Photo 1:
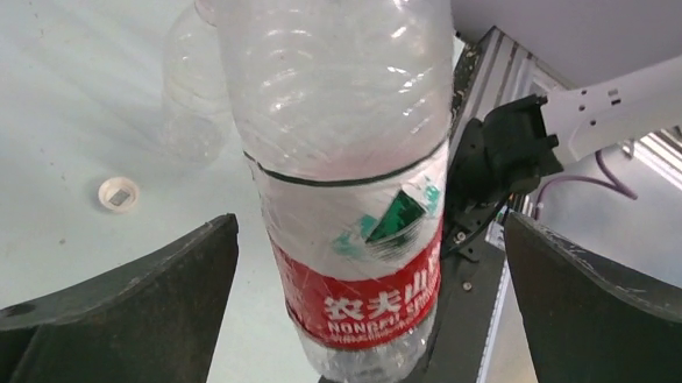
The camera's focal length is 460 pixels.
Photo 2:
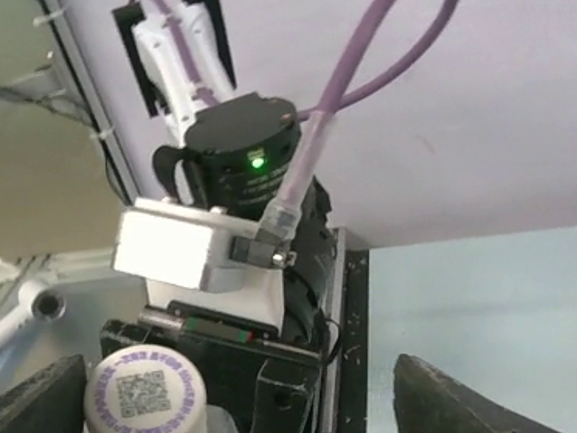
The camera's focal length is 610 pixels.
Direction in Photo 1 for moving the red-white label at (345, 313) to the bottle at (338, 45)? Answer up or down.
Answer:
up
